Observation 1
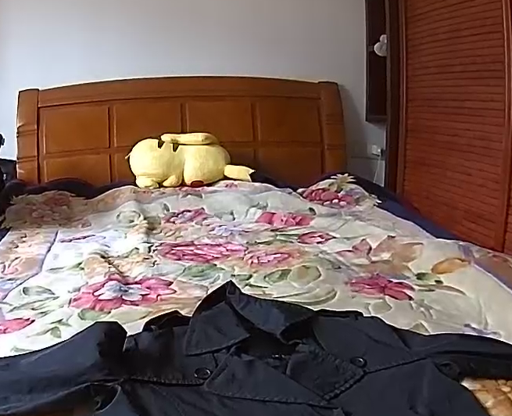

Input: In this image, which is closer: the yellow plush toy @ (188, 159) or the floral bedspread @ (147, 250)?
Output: The floral bedspread is in front.
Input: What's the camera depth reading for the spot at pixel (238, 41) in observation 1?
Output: About 2.00 m from the camera.
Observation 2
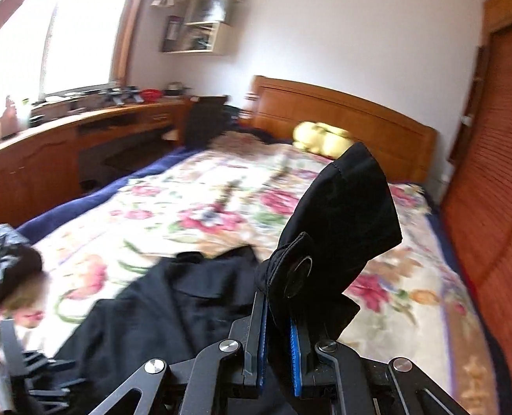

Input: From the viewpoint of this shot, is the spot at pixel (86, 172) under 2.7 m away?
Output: yep
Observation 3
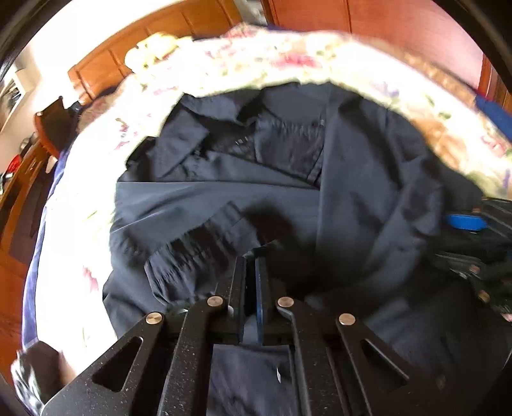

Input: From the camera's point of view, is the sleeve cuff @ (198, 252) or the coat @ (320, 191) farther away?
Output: The coat, I'd say.
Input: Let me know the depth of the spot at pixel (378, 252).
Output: It's roughly 0.14 m from the lens.
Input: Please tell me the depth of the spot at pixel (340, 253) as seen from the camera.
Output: The camera is 0.15 m from the spot at pixel (340, 253).
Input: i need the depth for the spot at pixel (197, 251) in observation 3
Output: 0.13 m.
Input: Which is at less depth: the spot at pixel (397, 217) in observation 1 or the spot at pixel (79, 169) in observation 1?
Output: The spot at pixel (397, 217) in observation 1 is closer to the camera.
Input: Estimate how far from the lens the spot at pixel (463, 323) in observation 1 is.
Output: Around 0.74 m.
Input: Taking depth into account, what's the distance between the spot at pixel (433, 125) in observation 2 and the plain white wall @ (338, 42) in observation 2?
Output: Best guess: 0.95 m.
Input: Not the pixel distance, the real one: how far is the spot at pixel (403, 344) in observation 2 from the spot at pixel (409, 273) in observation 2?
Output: My estimate is 0.24 m.
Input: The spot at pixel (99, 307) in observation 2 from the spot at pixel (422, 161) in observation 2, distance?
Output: About 1.94 m, straight-line.
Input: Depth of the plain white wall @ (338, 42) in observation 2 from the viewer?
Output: I'd say 1.48 m.
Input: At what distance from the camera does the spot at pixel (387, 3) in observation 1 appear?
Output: It's roughly 1.69 m from the lens.
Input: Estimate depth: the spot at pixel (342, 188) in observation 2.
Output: It's 0.10 m away.
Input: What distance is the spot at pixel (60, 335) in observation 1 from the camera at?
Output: It's roughly 0.67 m from the lens.
